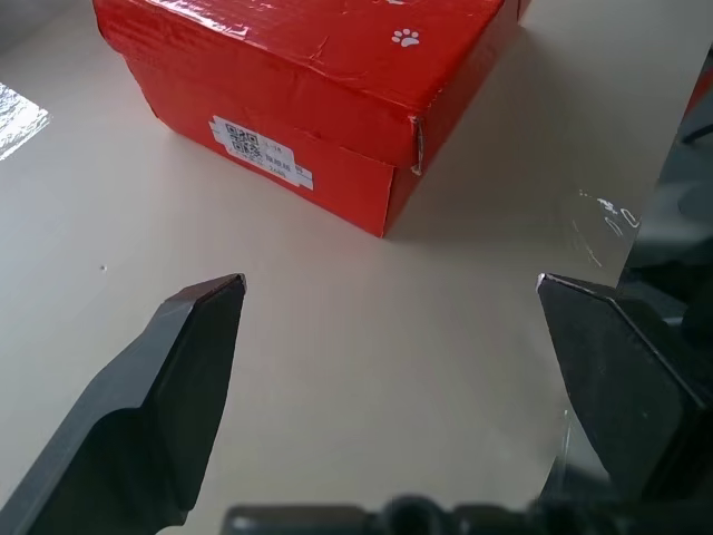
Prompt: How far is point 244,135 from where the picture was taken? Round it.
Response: 23 centimeters

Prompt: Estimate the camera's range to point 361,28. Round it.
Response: 19 centimeters

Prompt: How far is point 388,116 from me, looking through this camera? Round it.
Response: 17 centimeters

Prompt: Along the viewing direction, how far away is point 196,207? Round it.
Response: 25 centimeters

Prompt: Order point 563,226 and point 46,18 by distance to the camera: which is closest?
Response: Point 563,226

